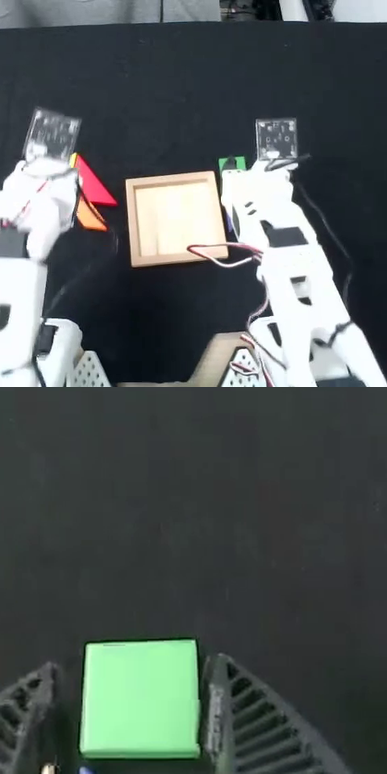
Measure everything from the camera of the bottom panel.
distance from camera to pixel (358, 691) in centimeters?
I'd say 20.3 cm.
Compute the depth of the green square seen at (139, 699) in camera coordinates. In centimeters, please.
I'd say 18.7 cm.
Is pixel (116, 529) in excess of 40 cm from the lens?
no
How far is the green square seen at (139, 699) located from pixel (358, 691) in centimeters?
It comes to 6.9 cm.
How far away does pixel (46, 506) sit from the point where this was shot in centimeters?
Close to 23.4 cm.
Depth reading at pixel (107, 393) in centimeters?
Roughly 26.2 cm.
